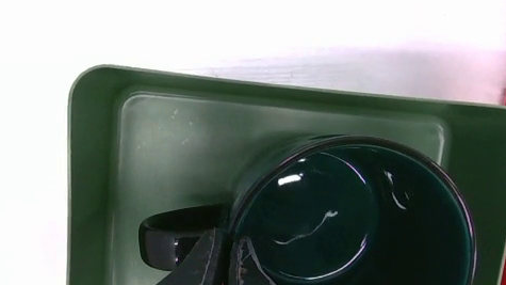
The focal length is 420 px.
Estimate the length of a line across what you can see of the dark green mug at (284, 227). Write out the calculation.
Actual size ≈ 12.4 cm
Edge pixels: (142, 223), (473, 234)
Size in the image = √((473 - 142)² + (234 - 223)²) = 331 px
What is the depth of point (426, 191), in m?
0.149
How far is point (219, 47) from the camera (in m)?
0.212
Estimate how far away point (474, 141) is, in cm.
19.8
